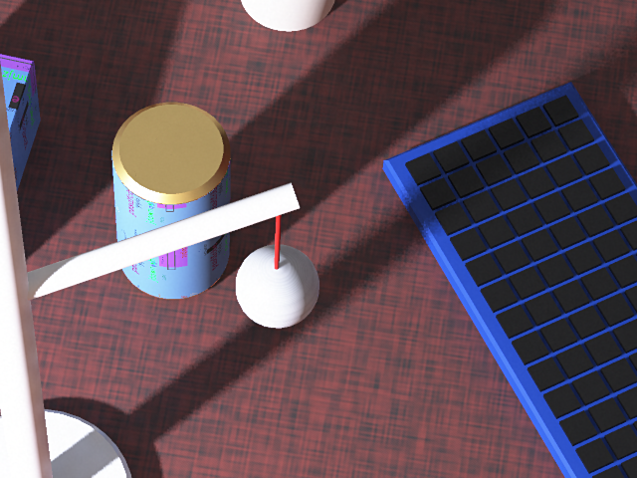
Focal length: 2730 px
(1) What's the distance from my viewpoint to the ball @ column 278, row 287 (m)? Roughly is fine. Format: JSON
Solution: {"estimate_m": 1.4}
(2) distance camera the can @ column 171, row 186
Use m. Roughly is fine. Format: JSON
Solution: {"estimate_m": 1.5}
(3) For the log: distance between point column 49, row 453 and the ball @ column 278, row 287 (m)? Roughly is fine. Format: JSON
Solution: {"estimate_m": 0.2}
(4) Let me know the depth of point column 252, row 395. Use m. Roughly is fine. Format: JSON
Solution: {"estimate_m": 1.6}
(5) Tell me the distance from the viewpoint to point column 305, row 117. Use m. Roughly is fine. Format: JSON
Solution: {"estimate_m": 1.7}
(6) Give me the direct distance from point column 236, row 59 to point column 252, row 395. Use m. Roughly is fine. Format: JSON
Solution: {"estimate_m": 0.2}
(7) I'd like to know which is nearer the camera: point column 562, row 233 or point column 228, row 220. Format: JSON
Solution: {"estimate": "point column 228, row 220"}
